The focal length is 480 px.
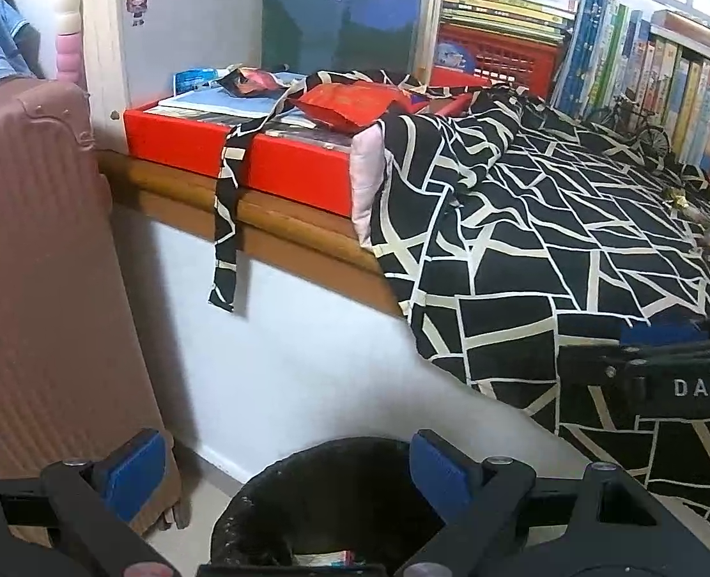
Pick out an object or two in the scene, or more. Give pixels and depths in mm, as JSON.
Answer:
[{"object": "red box", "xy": [294, 170], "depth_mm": 386}, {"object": "black-and-white bedspread", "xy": [550, 225], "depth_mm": 413}, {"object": "black trash bin", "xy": [326, 507], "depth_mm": 551}, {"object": "red packet", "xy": [352, 101], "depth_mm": 396}]

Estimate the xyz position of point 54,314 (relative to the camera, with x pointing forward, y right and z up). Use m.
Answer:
(0.396, -0.290, -0.022)

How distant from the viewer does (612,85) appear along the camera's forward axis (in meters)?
0.701

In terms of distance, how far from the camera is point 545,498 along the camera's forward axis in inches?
3.24

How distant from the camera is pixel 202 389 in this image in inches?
27.39

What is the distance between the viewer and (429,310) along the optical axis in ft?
1.180

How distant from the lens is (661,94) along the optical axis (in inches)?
26.56

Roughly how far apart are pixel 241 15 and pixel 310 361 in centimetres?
44.6

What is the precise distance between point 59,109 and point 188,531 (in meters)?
0.741

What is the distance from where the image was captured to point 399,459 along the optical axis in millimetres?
526

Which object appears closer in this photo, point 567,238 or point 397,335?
point 567,238

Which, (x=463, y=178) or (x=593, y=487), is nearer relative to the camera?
(x=593, y=487)

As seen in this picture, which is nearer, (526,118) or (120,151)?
(120,151)

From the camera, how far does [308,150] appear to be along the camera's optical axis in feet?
1.211

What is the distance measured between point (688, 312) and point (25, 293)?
0.588 m

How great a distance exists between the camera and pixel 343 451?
0.530 m

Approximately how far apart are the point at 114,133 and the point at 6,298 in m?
0.226

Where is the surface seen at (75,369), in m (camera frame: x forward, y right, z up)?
(0.444, -0.298, -0.085)
